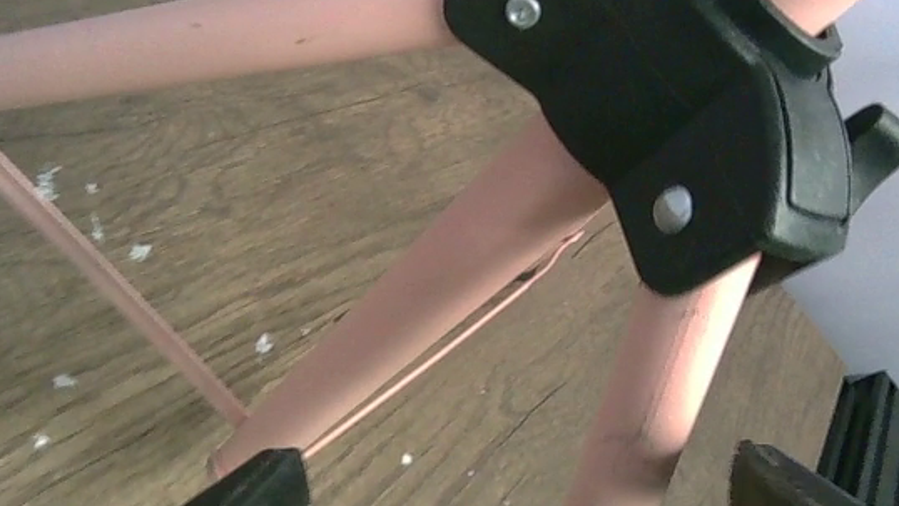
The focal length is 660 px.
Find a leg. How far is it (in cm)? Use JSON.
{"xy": [677, 334], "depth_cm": 8.4}
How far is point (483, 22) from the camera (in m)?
0.086
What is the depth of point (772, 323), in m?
0.588
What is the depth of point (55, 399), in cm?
23.9
